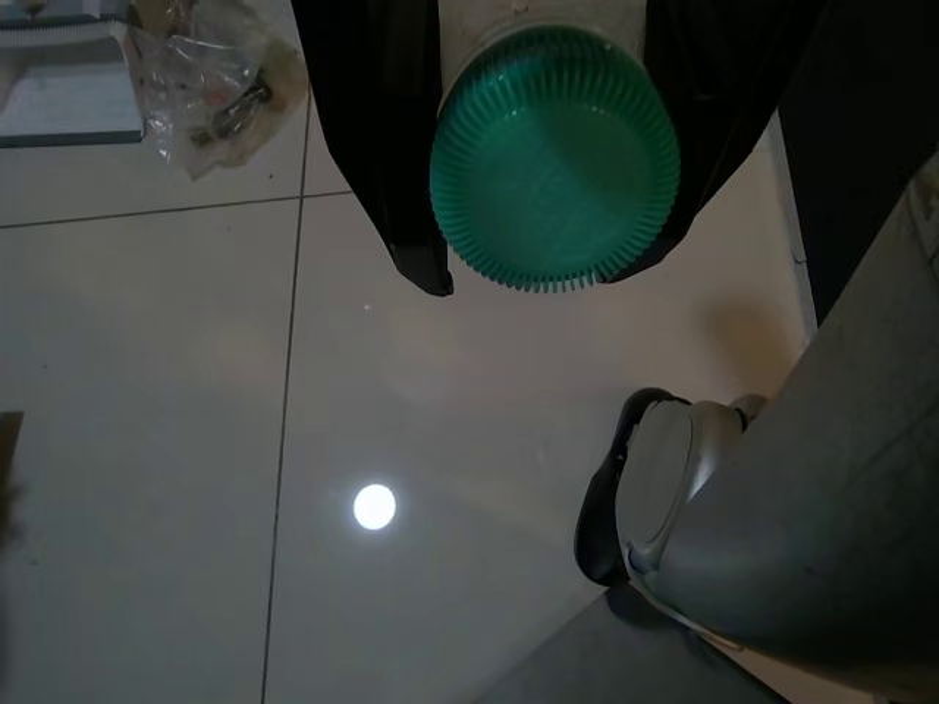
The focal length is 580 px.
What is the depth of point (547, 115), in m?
0.065
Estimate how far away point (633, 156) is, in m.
0.062
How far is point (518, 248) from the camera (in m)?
0.074
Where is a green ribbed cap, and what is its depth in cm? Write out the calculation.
Pixel: (553, 159)
Opposite edges: (430, 158), (680, 158)
Apparent size = 680 - 430 = 250 px
Physical size: about 2.8 cm
Depth = focal length * physical size / apparent size = 580 * 2.8 / 250 = 6.5 cm
